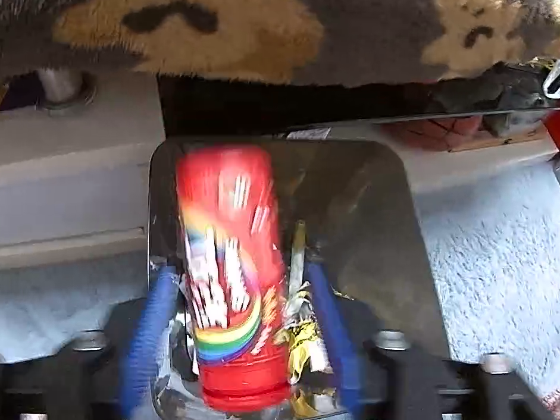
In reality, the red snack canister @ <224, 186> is 3 centimeters wide.
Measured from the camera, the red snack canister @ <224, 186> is 12 centimeters away.
